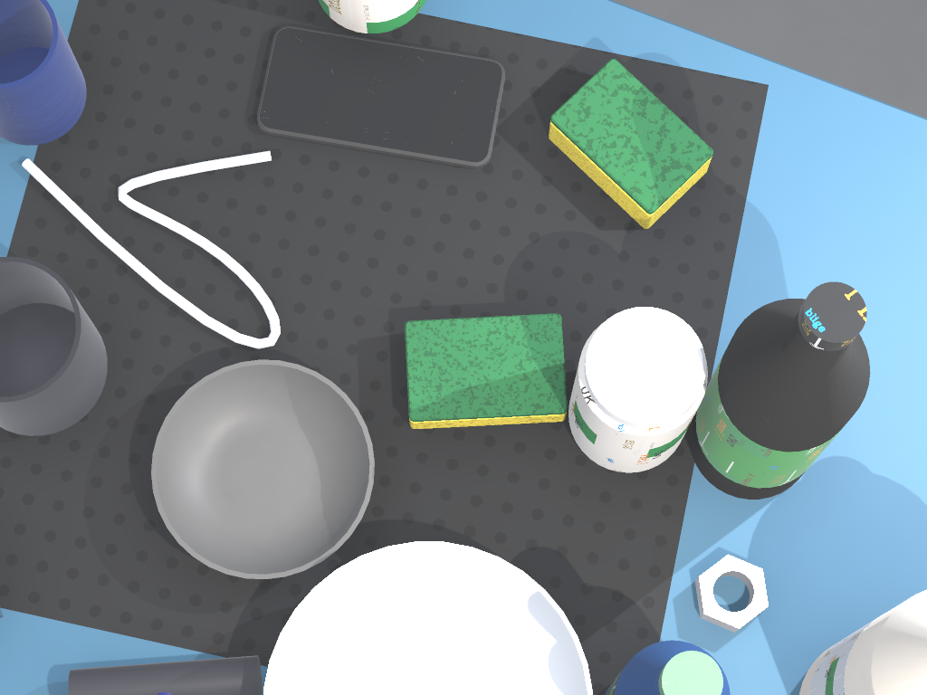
From where the picture was taken, the jar located at (636, 389) is about 1.18 meters away.
The sponge located at (629, 143) lies at roughly 1.32 meters from the camera.
From where the picture was taken, the surface at (864, 609) is about 1.29 meters away.
From where the picture was taken, the phone located at (381, 97) is about 1.35 meters away.
Seen from the camera, the surface at (331, 349) lies at a depth of 1.32 meters.
The Euclidean distance from the jar located at (636, 389) to the phone located at (381, 97) measures 0.29 meters.
